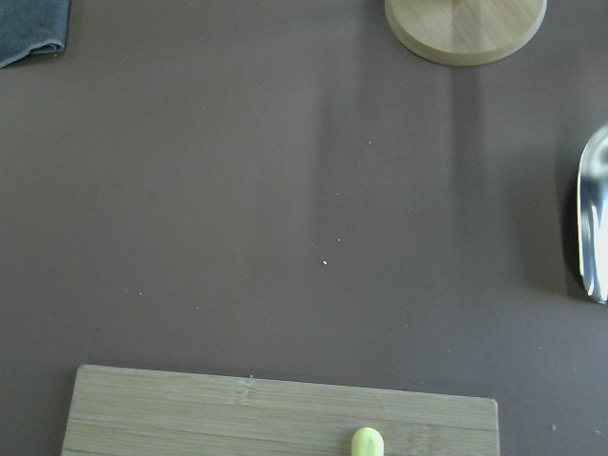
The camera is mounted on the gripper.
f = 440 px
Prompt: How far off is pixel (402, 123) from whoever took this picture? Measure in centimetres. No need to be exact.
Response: 41 cm

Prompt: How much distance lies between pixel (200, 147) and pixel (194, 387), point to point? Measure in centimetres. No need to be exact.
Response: 22 cm

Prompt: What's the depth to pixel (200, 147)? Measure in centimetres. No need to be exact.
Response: 43 cm

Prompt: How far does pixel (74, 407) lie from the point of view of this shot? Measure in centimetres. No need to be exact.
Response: 35 cm

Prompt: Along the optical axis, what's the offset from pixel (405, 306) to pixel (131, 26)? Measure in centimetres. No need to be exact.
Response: 13 cm

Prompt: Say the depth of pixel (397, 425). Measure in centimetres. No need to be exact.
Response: 32 cm

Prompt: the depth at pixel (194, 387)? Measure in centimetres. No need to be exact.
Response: 35 cm

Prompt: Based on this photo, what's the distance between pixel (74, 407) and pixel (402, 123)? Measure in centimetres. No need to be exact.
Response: 37 cm

